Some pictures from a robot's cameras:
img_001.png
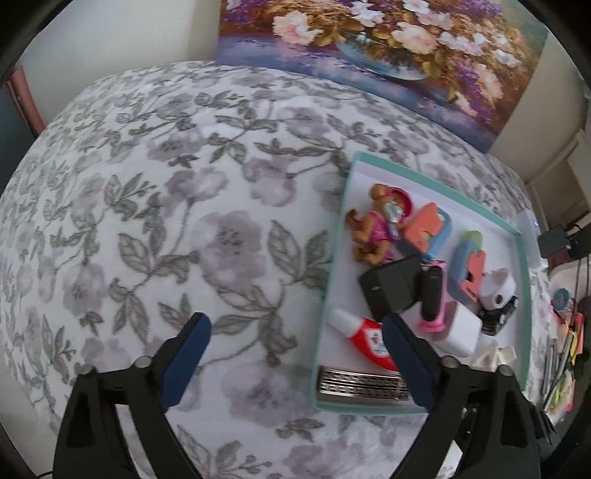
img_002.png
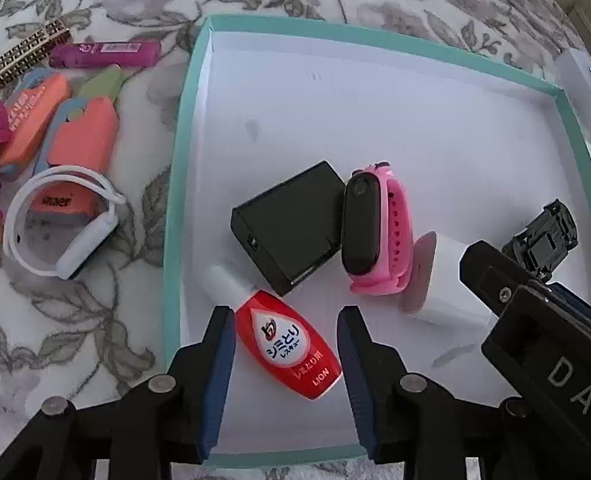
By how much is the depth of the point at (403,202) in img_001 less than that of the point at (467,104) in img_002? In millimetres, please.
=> 46 mm.
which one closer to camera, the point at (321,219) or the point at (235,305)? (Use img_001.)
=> The point at (235,305).
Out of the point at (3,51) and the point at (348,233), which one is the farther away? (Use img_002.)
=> The point at (3,51).
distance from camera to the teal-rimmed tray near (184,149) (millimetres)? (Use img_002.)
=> 159 mm.
